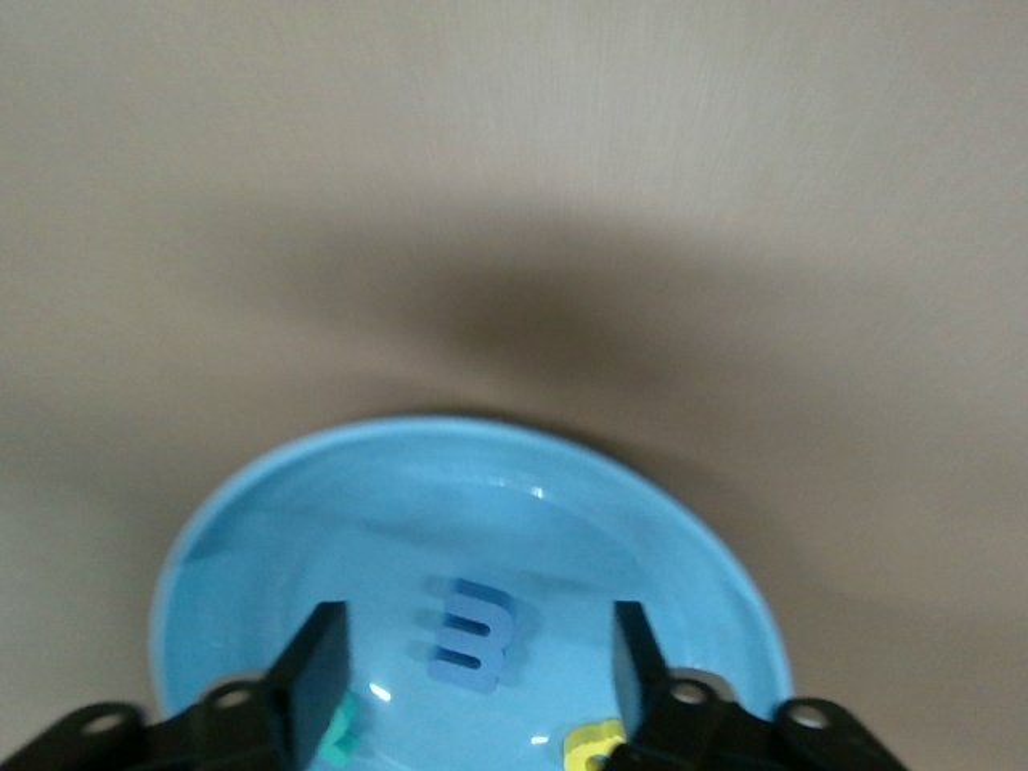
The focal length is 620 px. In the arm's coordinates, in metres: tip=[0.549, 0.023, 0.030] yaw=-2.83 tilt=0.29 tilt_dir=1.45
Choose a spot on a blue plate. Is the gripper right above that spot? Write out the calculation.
Blue plate: at (479, 545)
Going straight down, the gripper lands at: (497, 558)
Gap right in the picture ≈ -0.006 m
Gap up in the picture ≈ 0.004 m
Picture right, in the arm's axes = (cos(yaw), sin(yaw)) = (cos(-2.83), sin(-2.83)) = (-0.952, -0.307)
Picture up, in the arm's axes = (-sin(yaw), cos(yaw)) = (0.307, -0.952)
Move = gap right × picture right + gap up × picture up = -0.006 × (-0.952, -0.307) + 0.004 × (0.307, -0.952) = (0.007, -0.002) m
Target = tip + move = (0.549, 0.023) + (0.007, -0.002) = (0.556, 0.021) m
Length of the move = √(0.007² + (-0.002)²) = 0.007 m
Lined up (within 0.02 m)? 0.007 < 0.02, so yes
